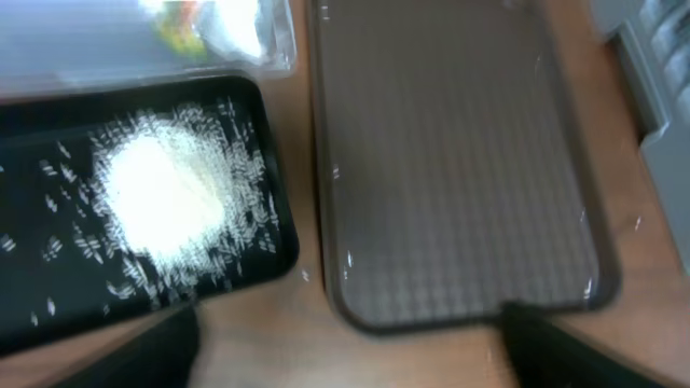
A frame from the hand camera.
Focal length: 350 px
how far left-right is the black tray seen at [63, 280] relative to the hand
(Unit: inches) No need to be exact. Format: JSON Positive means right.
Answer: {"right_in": -9}
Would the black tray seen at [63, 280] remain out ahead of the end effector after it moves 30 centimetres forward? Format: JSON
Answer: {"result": false}
